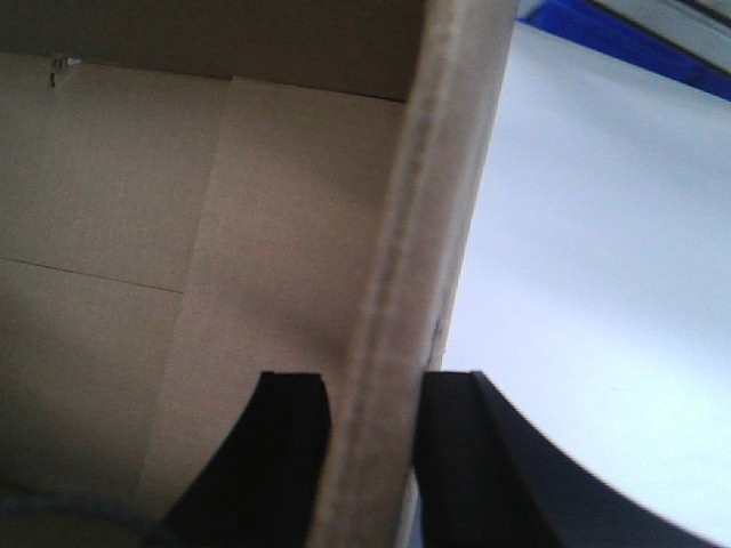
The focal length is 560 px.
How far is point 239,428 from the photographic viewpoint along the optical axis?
0.091m

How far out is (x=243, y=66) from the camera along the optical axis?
1.024 ft

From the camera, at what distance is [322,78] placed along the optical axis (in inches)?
11.92

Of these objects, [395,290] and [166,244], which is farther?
[166,244]

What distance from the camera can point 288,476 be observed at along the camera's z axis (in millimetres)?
82

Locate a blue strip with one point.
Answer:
(616, 34)

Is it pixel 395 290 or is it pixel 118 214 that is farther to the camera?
pixel 118 214

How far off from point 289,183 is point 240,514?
0.265 meters

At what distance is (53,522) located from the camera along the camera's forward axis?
0.288 metres

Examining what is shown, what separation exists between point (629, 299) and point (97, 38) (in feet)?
1.427

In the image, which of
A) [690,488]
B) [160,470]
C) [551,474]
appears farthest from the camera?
[690,488]

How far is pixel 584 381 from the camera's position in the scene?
462 millimetres

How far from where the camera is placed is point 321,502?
0.253ft

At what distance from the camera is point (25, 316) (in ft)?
1.130

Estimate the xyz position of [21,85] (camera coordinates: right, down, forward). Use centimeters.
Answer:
(-21.4, -10.6, 35.5)

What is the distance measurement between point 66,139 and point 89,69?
0.046m

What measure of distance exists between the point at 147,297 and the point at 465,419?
28.6cm

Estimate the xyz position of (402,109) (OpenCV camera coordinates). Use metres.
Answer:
(0.021, -0.082, 0.317)
